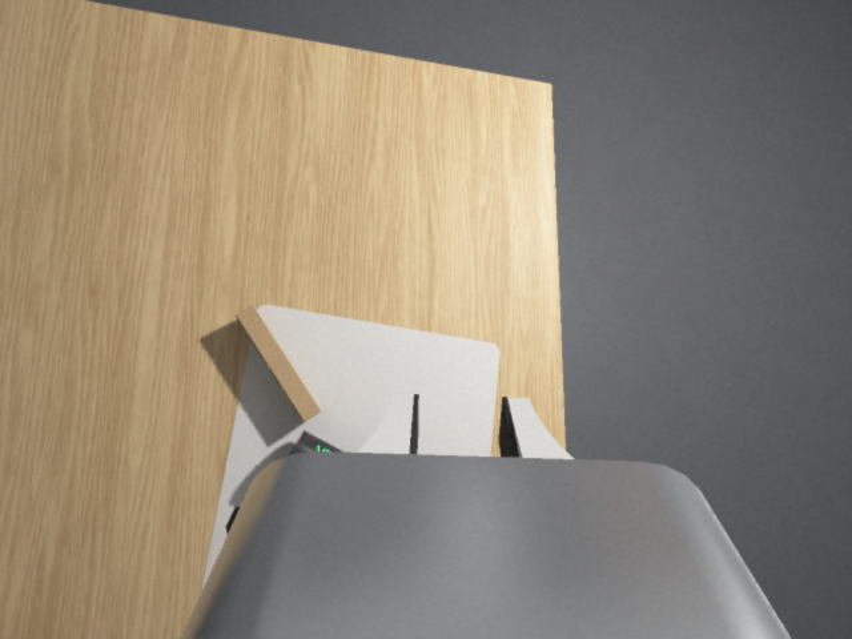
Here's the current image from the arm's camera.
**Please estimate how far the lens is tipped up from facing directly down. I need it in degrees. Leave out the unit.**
18

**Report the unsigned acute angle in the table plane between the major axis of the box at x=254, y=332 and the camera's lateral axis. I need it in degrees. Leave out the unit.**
56

